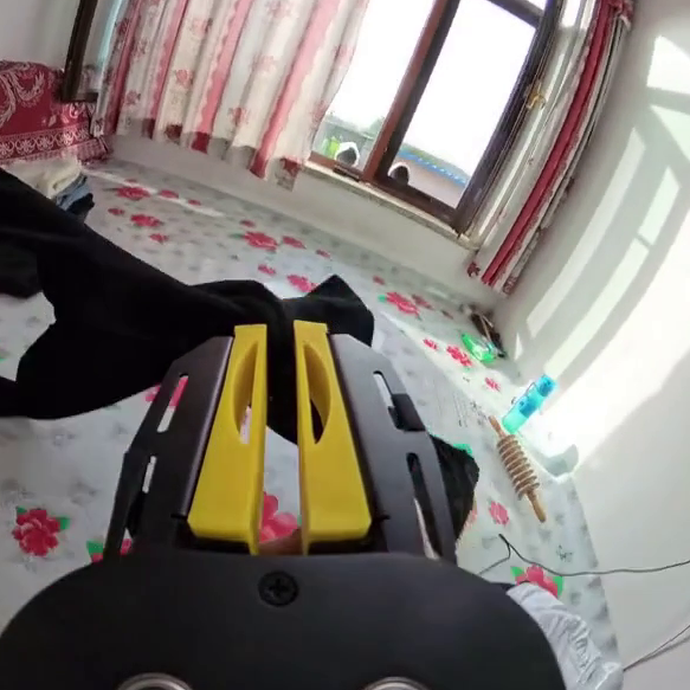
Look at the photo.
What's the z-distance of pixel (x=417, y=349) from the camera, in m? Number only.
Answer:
1.33
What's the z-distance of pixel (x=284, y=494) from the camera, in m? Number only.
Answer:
0.59
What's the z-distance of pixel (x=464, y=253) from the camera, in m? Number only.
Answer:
1.85
